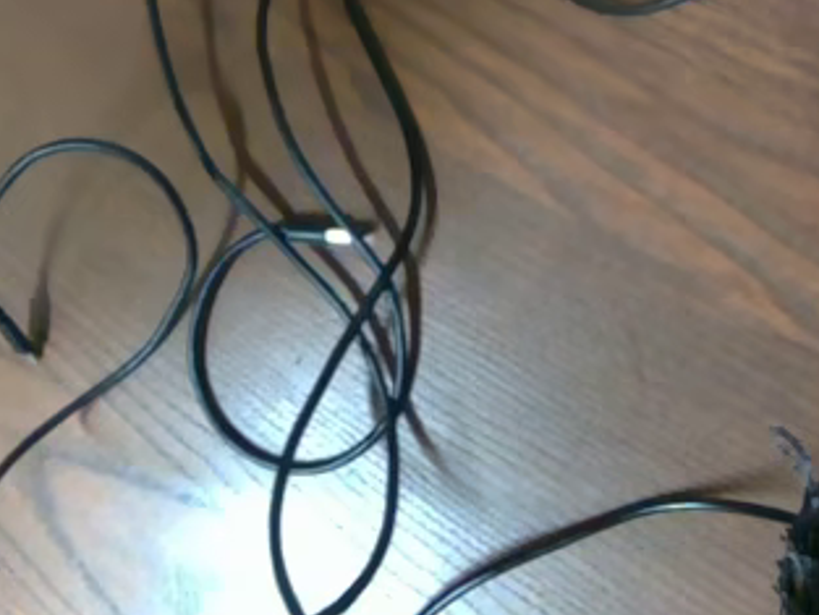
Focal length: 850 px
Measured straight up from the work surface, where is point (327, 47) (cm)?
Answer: Approximately 0.0 cm.
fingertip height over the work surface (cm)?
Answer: Approximately 24.0 cm.
